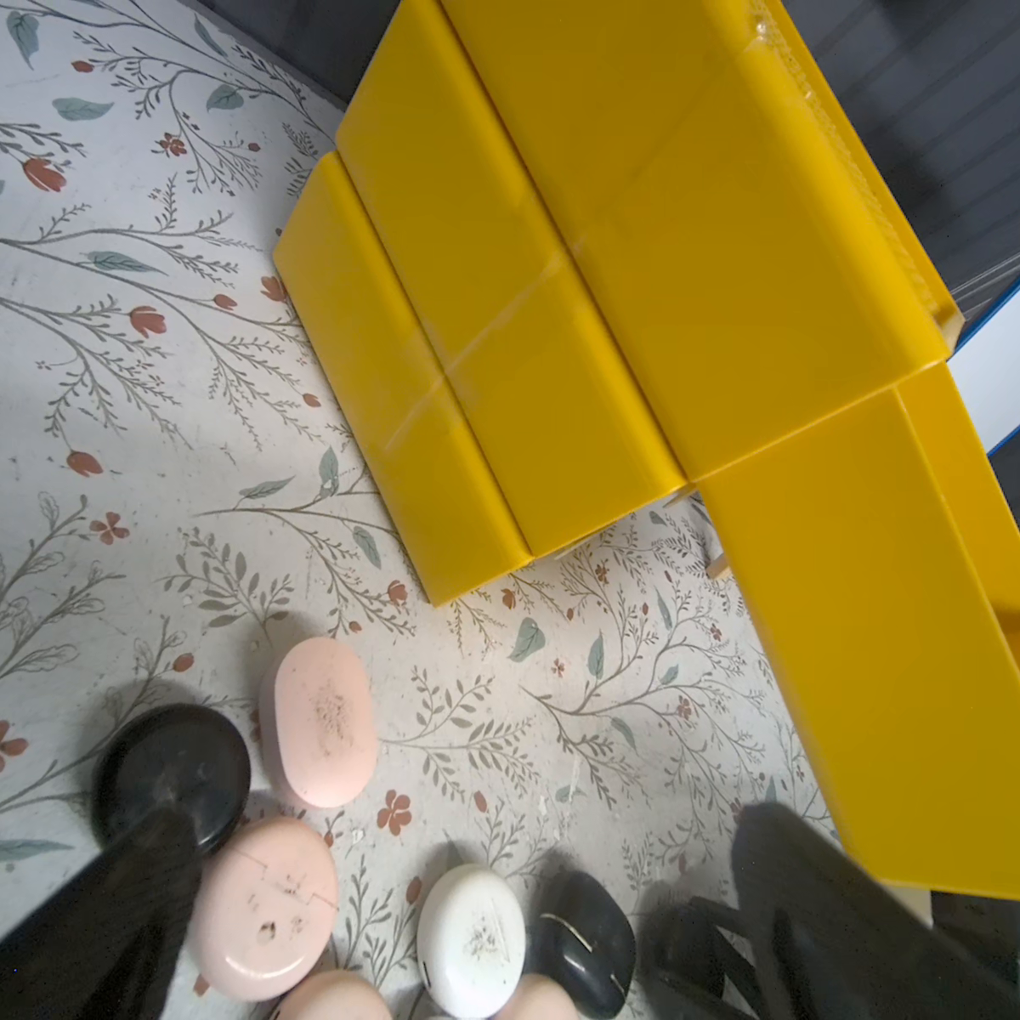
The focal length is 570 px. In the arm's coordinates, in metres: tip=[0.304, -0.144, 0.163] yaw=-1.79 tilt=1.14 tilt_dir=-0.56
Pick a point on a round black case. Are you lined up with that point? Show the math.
Round black case: pixel (173, 768)
Going straight down, the gripper lands at: (218, 864)
Gap right in the image ≈ -0.021 m
Gap up in the image ≈ 0.025 m
Image right, in the arm's axes = (cos(yaw), sin(yaw)) = (cos(-1.79), sin(-1.79)) = (-0.217, -0.976)
Image up, in the arm's axes = (-sin(yaw), cos(yaw)) = (0.976, -0.217)
Move = gap right · image right + gap up · image up = -0.021 · (-0.217, -0.976) + 0.025 · (0.976, -0.217) = (0.029, 0.015) m
Goal = tip + move = (0.304, -0.144) + (0.029, 0.015) = (0.333, -0.129) m
Distance to move = √(0.029² + 0.015²) = 0.033 m
Lined up (within 0.02 m)? 0.033 ≥ 0.02, so no
